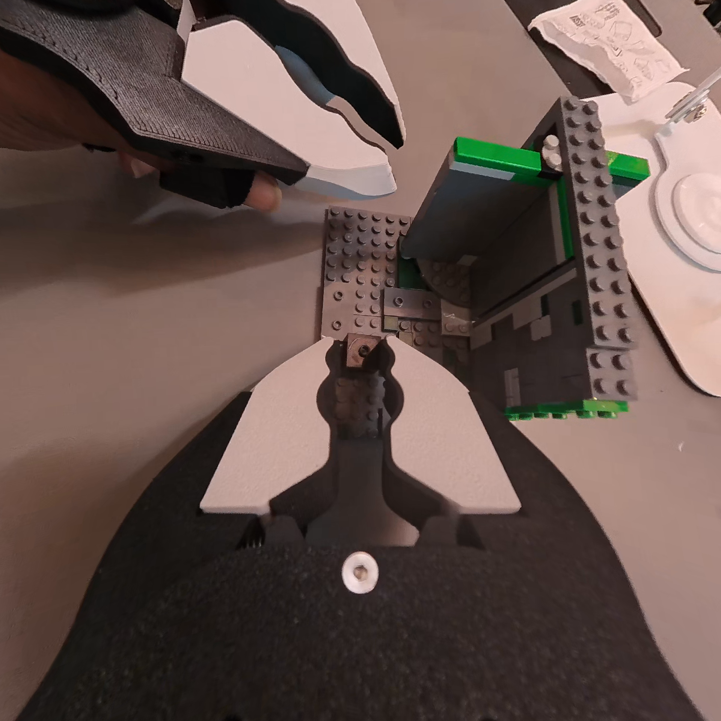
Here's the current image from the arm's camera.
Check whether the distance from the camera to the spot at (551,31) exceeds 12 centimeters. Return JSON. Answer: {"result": true}
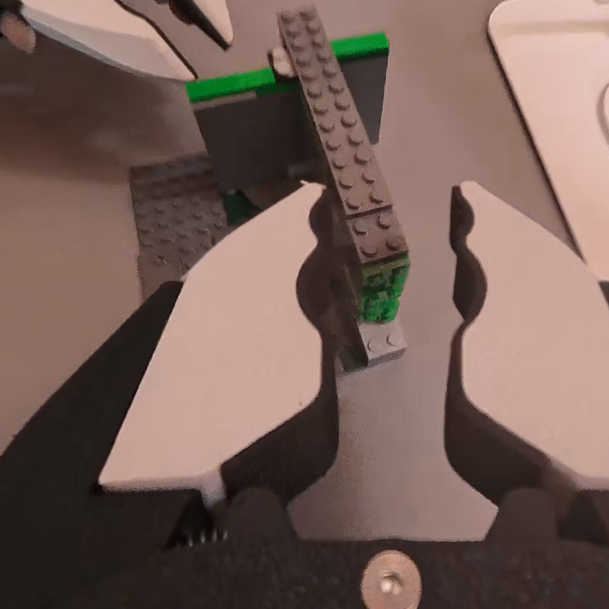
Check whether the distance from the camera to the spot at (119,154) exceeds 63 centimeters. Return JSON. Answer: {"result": false}
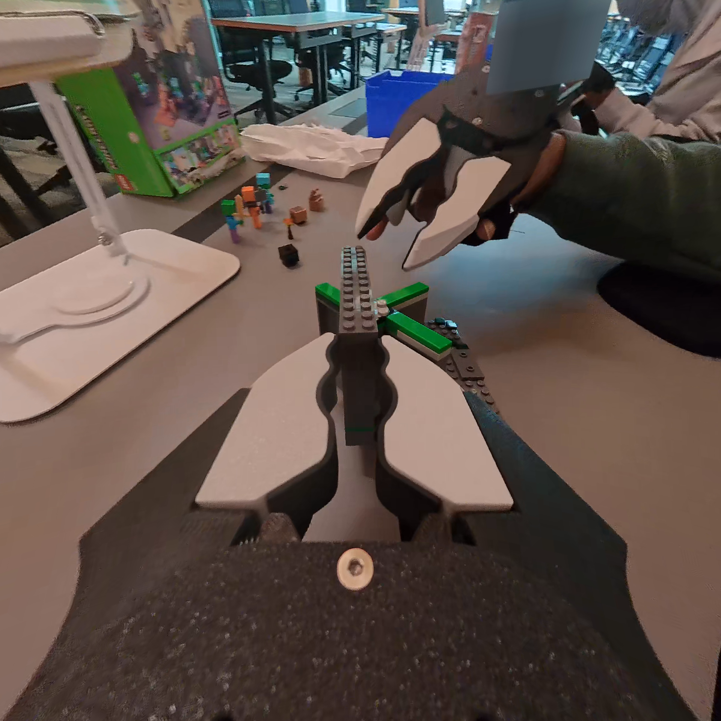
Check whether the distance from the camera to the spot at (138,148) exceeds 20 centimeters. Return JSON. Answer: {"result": true}
